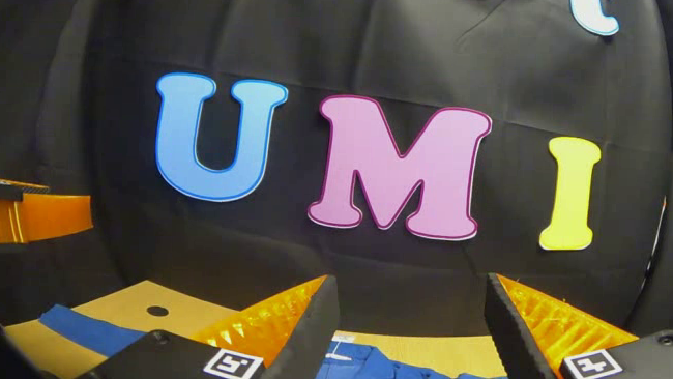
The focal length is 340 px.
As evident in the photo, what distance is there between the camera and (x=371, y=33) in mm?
637

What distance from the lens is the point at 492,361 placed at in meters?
0.57

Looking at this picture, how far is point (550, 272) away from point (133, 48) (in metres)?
1.18

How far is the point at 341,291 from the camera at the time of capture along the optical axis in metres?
0.71

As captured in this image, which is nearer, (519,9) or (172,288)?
(519,9)

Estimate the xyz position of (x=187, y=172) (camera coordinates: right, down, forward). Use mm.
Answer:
(-336, -30, 692)

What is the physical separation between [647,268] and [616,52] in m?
0.70

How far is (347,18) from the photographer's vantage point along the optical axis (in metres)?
0.64

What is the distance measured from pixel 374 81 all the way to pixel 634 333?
3.495ft

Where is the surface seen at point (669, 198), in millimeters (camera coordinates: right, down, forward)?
(871, 82, 552)

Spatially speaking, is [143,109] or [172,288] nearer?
[143,109]

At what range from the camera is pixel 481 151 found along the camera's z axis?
0.62 m

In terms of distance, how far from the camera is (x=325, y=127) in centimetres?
66.2

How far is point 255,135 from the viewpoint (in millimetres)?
675

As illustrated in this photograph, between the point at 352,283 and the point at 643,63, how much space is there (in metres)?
1.02

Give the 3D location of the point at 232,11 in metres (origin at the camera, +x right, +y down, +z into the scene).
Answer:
(-0.271, -0.450, 0.650)

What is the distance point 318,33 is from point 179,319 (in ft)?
2.64

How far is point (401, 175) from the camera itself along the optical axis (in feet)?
2.11

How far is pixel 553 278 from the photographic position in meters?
0.63

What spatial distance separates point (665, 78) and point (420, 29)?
0.77 meters
